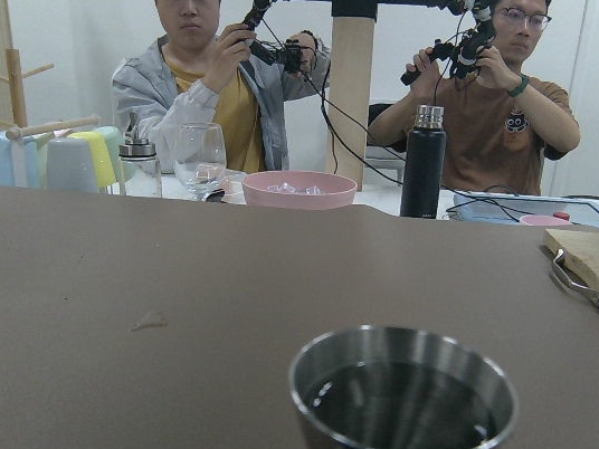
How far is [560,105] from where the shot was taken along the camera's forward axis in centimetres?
145.9

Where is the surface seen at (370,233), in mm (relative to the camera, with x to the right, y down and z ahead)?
(82, 11, 594)

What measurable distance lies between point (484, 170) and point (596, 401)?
4.615 ft

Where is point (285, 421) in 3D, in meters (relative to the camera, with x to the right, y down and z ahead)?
(-0.007, 0.104, 0.272)

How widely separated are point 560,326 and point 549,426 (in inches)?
5.22

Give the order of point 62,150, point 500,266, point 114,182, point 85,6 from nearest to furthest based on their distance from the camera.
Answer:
1. point 500,266
2. point 62,150
3. point 114,182
4. point 85,6

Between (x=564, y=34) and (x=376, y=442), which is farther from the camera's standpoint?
(x=564, y=34)

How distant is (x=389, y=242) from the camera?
56.7 cm

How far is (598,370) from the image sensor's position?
0.327 m

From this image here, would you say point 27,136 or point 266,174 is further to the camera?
point 266,174

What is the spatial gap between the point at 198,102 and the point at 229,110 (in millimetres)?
175

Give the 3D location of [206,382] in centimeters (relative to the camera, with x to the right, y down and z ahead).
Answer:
(-5.5, 9.3, 30.5)

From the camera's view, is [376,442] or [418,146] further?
[418,146]

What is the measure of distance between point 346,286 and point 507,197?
0.784 meters

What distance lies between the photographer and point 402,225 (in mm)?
634

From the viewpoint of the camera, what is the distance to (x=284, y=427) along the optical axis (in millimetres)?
268

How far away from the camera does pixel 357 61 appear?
3.929 feet

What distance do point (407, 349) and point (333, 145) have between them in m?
1.139

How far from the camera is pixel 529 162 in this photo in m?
1.559

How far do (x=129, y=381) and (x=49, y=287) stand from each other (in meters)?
0.165

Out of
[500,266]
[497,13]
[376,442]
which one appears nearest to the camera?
[376,442]

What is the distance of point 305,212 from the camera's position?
2.198 ft

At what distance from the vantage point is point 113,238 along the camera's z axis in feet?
1.796
